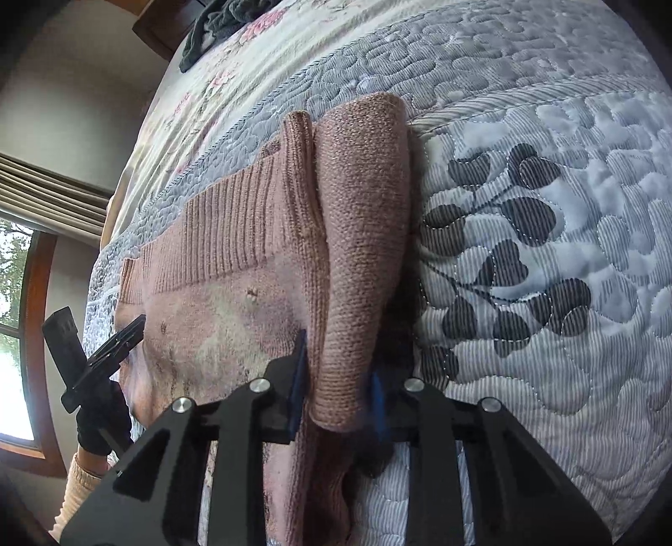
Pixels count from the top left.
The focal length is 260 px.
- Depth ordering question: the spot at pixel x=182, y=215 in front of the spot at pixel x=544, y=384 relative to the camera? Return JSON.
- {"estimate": false}
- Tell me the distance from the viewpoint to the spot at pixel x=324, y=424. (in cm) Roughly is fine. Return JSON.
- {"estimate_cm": 9}
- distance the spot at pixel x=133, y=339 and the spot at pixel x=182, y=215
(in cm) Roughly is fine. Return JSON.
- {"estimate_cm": 17}
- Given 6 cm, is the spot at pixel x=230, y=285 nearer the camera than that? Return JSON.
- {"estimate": false}
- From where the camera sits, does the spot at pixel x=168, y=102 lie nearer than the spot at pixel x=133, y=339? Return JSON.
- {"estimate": false}
